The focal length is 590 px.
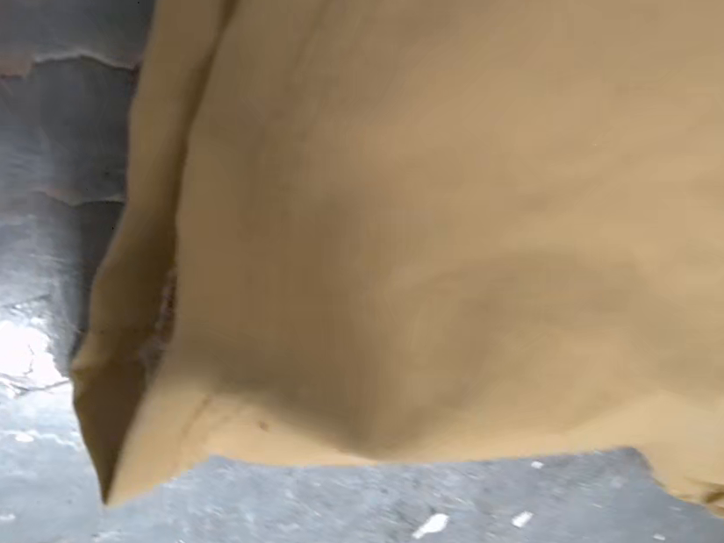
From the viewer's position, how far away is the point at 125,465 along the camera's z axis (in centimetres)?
8.6

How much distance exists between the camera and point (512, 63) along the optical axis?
0.097 meters

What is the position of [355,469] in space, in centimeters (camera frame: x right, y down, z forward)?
(-0.3, 5.1, 16.7)

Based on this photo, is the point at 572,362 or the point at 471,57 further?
the point at 572,362

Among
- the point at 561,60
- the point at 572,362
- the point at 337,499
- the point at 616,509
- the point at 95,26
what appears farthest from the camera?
the point at 616,509

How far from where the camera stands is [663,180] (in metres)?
0.121

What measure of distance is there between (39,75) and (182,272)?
0.110ft

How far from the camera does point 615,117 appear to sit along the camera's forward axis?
0.110m

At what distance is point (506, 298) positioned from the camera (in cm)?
11.5

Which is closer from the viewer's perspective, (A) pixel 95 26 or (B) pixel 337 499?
(A) pixel 95 26

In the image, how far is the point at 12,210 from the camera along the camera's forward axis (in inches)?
3.15

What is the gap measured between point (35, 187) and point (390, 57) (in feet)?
0.181

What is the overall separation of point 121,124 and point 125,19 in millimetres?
14

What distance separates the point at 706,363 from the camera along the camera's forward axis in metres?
0.148

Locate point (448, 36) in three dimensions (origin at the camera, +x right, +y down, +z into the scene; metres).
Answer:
(0.011, -0.031, 0.091)

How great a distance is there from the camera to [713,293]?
14.1 centimetres

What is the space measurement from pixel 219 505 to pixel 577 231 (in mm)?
93

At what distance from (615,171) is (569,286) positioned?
0.020 metres

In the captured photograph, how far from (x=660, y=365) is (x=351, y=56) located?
0.297 feet

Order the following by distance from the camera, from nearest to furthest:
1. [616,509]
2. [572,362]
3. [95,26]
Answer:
[95,26]
[572,362]
[616,509]

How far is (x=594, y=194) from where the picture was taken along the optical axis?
11.5cm

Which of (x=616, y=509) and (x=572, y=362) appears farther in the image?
(x=616, y=509)

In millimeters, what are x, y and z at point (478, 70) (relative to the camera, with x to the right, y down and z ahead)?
(15, -27, 95)
